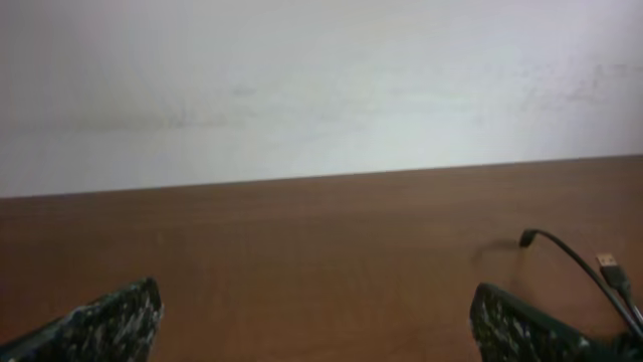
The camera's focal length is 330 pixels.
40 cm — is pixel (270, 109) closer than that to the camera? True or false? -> False
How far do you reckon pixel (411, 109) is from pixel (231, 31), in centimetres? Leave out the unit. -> 34.4
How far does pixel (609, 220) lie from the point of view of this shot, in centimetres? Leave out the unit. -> 48.1
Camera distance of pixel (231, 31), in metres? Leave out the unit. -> 0.528
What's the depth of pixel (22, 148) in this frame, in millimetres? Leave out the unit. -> 564
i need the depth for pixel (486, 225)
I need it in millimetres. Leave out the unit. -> 476
